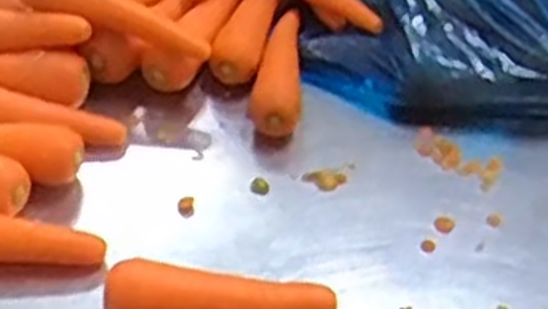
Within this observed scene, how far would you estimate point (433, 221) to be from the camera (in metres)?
0.77

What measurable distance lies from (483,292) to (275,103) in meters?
0.22

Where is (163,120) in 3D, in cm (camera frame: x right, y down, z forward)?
(-9.2, -2.8, 84.4)

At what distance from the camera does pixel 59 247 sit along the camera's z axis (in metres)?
0.72

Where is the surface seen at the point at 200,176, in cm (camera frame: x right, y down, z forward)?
(-5.8, 1.7, 79.2)

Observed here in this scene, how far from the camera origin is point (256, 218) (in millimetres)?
772

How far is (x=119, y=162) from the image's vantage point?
81.2 cm

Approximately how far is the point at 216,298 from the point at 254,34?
29.2cm

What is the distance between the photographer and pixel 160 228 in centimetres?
75.6

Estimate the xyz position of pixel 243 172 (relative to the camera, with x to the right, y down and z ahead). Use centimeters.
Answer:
(-2.4, 1.4, 80.4)

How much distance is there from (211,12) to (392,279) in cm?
30.5

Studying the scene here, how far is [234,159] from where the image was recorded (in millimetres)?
814

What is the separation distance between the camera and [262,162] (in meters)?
0.82

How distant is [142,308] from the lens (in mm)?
662

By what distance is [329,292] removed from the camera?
2.289 ft

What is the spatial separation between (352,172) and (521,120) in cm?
16.7

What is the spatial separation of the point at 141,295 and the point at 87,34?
258 mm

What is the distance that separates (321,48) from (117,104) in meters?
0.19
